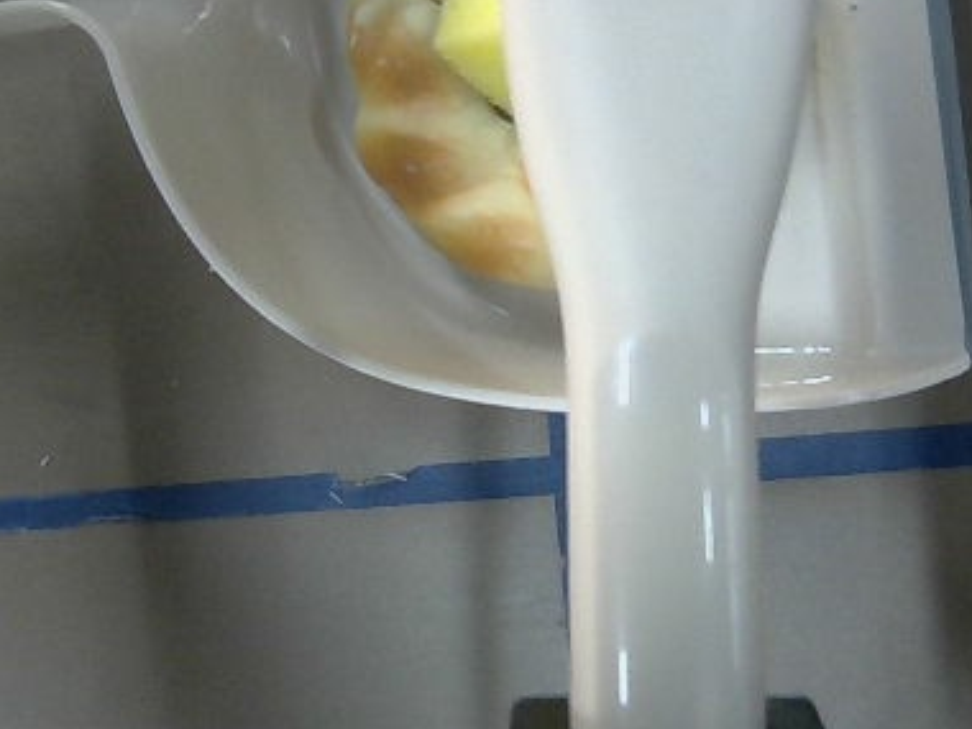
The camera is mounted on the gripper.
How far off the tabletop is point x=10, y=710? 0 cm
